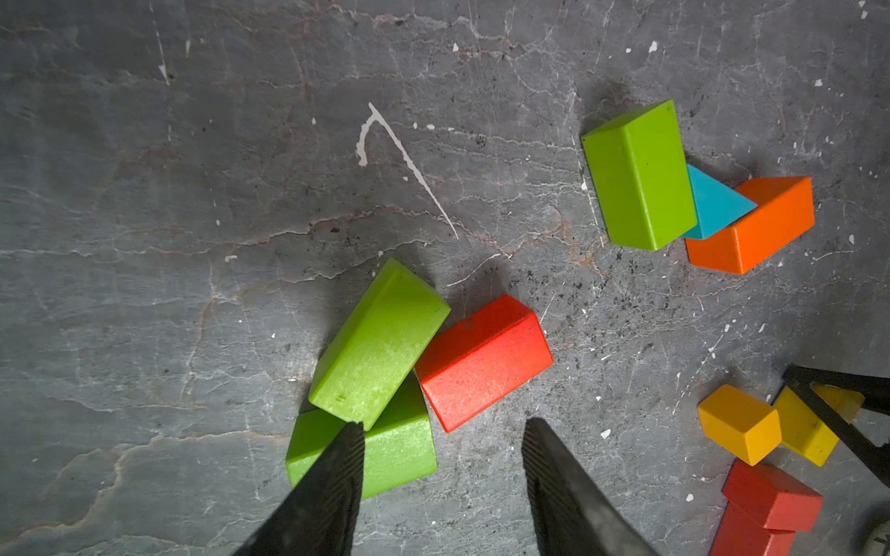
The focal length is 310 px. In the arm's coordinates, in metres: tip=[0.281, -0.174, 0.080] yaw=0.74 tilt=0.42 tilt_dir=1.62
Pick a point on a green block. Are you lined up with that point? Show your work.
Green block: pixel (635, 147)
Going straight down, the gripper lands at: (418, 379)
Offset right in the picture ≈ 0.098 m
Offset up in the picture ≈ 0.093 m
Picture right, in the arm's axes = (cos(yaw), sin(yaw)) = (cos(0.74), sin(0.74)) = (0.738, 0.674)
Picture up, in the arm's axes = (-sin(yaw), cos(yaw)) = (-0.674, 0.738)
Move = offset right · picture right + offset up · picture up = 0.098 · (0.738, 0.674) + 0.093 · (-0.674, 0.738) = (0.010, 0.135) m
Target = tip + move = (0.281, -0.174) + (0.010, 0.135) = (0.291, -0.039) m
Distance to move = √(0.010² + 0.135²) = 0.135 m
Lined up (within 0.02 m)? 0.135 ≥ 0.02, so no
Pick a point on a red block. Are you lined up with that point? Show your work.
Red block: pixel (489, 354)
Going straight down, the gripper lands at: (418, 379)
Offset right in the picture ≈ 0.032 m
Offset up in the picture ≈ 0.007 m
Picture right, in the arm's axes = (cos(yaw), sin(yaw)) = (cos(0.74), sin(0.74)) = (0.738, 0.674)
Picture up, in the arm's axes = (-sin(yaw), cos(yaw)) = (-0.674, 0.738)
Move = offset right · picture right + offset up · picture up = 0.032 · (0.738, 0.674) + 0.007 · (-0.674, 0.738) = (0.019, 0.027) m
Target = tip + move = (0.281, -0.174) + (0.019, 0.027) = (0.300, -0.147) m
Distance to move = √(0.019² + 0.027²) = 0.033 m
Lined up (within 0.02 m)? 0.033 ≥ 0.02, so no
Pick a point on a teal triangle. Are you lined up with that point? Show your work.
Teal triangle: pixel (721, 205)
Going straight down, the gripper lands at: (418, 379)
Offset right in the picture ≈ 0.157 m
Offset up in the picture ≈ 0.069 m
Picture right, in the arm's axes = (cos(yaw), sin(yaw)) = (cos(0.74), sin(0.74)) = (0.738, 0.674)
Picture up, in the arm's axes = (-sin(yaw), cos(yaw)) = (-0.674, 0.738)
Move = offset right · picture right + offset up · picture up = 0.157 · (0.738, 0.674) + 0.069 · (-0.674, 0.738) = (0.069, 0.157) m
Target = tip + move = (0.281, -0.174) + (0.069, 0.157) = (0.350, -0.017) m
Distance to move = √(0.069² + 0.157²) = 0.171 m
Lined up (within 0.02 m)? 0.171 ≥ 0.02, so no
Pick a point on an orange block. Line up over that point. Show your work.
Orange block: pixel (774, 224)
Going straight down, the gripper lands at: (418, 379)
Offset right in the picture ≈ 0.199 m
Offset up in the picture ≈ 0.061 m
Picture right, in the arm's axes = (cos(yaw), sin(yaw)) = (cos(0.74), sin(0.74)) = (0.738, 0.674)
Picture up, in the arm's axes = (-sin(yaw), cos(yaw)) = (-0.674, 0.738)
Move = offset right · picture right + offset up · picture up = 0.199 · (0.738, 0.674) + 0.061 · (-0.674, 0.738) = (0.106, 0.179) m
Target = tip + move = (0.281, -0.174) + (0.106, 0.179) = (0.387, 0.005) m
Distance to move = √(0.106² + 0.179²) = 0.208 m
Lined up before the move (within 0.02 m)? 0.208 ≥ 0.02, so no
